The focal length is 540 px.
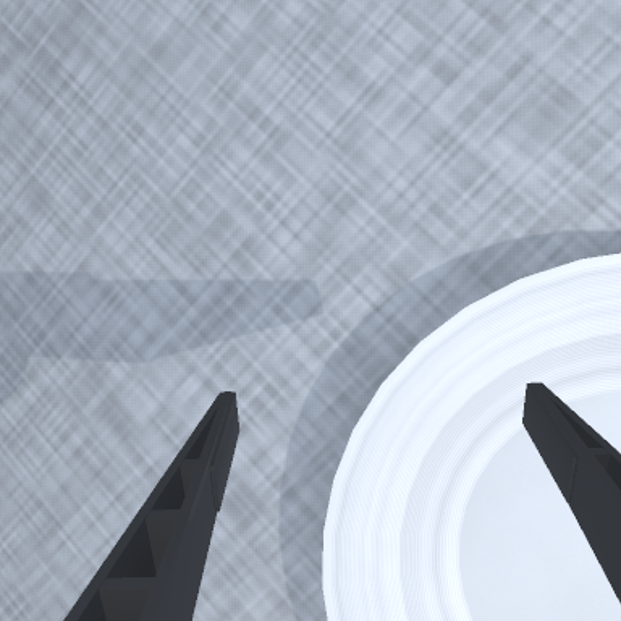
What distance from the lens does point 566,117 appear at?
18.3 centimetres

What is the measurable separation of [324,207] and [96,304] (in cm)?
11.0

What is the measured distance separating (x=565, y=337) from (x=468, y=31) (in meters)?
0.115

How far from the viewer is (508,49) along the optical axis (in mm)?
187

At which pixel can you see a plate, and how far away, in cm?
(487, 528), 19.7 cm

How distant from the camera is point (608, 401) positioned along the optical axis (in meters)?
0.183

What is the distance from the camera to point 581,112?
18.2 centimetres

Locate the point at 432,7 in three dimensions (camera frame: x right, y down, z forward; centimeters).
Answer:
(4.6, -11.3, 19.2)

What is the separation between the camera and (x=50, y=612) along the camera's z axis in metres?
0.255

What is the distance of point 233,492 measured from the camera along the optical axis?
0.745 ft

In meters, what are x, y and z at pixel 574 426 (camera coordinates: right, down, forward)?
(0.054, 0.023, 0.110)

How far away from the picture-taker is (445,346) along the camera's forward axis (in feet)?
0.589

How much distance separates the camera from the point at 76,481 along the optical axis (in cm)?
24.7
